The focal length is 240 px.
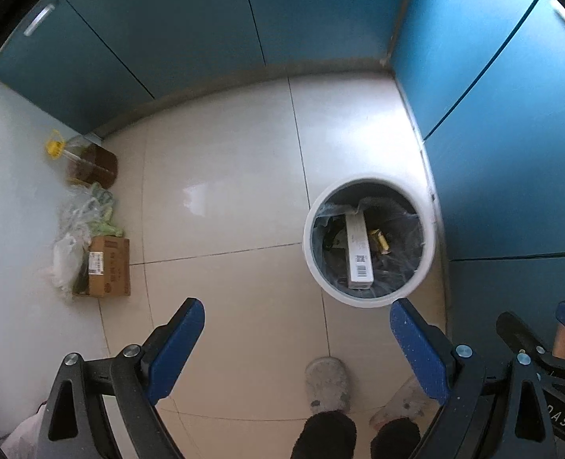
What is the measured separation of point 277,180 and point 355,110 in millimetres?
365

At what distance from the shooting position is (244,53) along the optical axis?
58.6cm

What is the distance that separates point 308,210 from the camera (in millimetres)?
693

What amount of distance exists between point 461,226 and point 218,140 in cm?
76.6

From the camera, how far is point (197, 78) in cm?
66.2

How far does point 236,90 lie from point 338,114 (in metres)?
0.390

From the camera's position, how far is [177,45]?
487 mm

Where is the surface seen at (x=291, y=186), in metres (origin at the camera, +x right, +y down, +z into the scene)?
(0.027, -0.129, 0.709)

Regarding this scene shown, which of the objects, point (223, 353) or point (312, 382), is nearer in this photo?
point (312, 382)

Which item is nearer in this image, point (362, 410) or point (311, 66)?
point (362, 410)

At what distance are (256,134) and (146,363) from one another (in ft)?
2.523

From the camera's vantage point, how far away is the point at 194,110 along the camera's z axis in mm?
793

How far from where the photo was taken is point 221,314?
0.685 meters

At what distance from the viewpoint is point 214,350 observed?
2.206ft

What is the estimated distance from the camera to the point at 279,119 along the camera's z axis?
2.443 ft

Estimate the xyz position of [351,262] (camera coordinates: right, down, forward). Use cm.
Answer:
(13.9, 6.7, 47.2)

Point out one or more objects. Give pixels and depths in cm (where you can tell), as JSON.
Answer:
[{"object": "oil bottle", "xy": [88, 162]}, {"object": "long white box", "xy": [359, 251], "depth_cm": 48.3}, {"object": "cardboard box", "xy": [110, 267], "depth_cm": 64.0}, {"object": "white round trash bin", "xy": [314, 263], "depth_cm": 41.8}]

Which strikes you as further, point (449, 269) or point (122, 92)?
point (122, 92)
